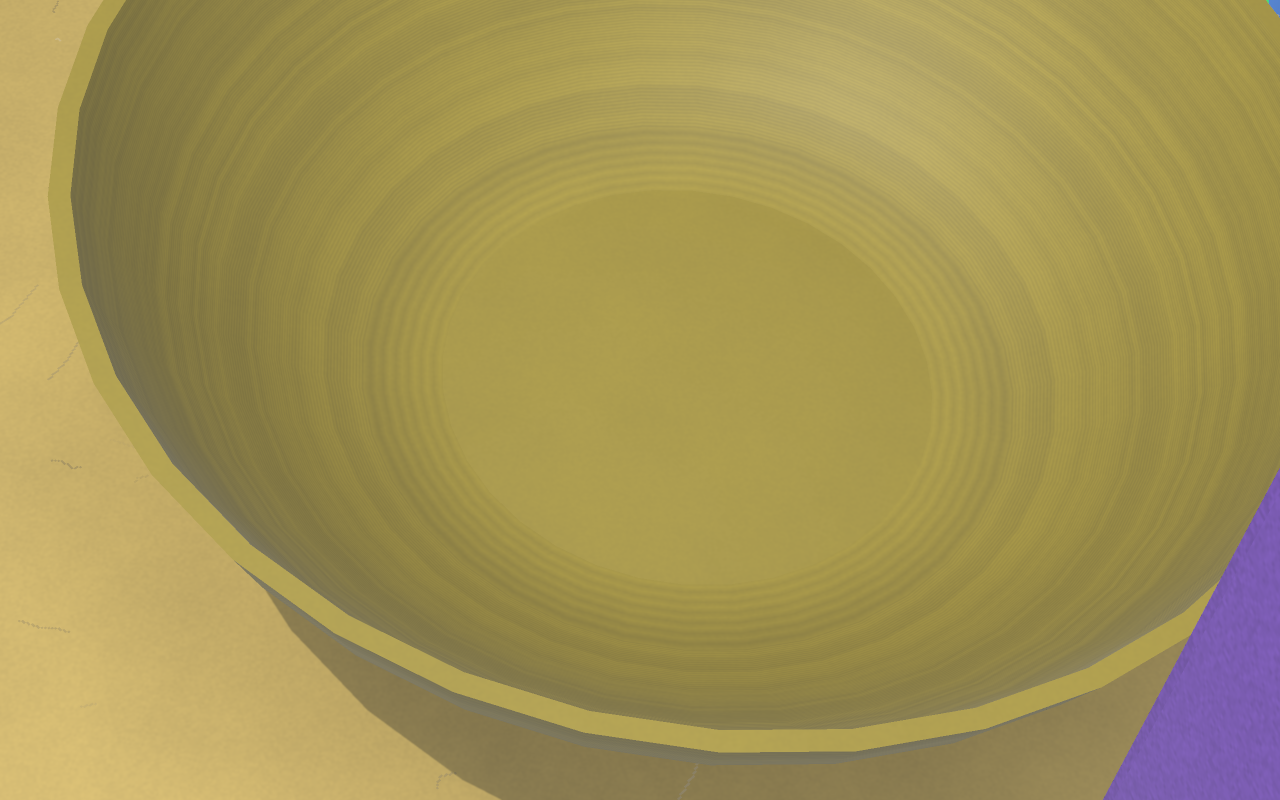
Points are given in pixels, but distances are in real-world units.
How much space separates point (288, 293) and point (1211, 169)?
145mm

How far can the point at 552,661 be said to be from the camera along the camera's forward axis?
337mm

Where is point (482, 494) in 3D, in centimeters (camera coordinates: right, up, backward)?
(-2.4, -1.4, -36.4)

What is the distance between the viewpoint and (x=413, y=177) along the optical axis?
15.48 inches

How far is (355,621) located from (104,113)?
0.095 metres

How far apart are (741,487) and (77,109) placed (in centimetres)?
11.4

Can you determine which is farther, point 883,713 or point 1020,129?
point 1020,129

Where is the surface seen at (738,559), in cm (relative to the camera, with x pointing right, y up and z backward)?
(1.5, -2.4, -36.2)

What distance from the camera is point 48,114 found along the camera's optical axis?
407 mm

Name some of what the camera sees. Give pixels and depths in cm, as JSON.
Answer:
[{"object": "bowl", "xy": [696, 341], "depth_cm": 38.5}]

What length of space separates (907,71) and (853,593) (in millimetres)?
98

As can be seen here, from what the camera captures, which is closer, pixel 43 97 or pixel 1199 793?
pixel 1199 793

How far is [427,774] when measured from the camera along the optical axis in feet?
1.116

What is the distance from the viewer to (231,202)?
0.368 meters

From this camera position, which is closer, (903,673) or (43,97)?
(903,673)

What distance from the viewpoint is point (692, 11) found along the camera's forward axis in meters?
0.410

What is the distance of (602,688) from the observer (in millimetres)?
332

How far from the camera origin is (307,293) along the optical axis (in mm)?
373
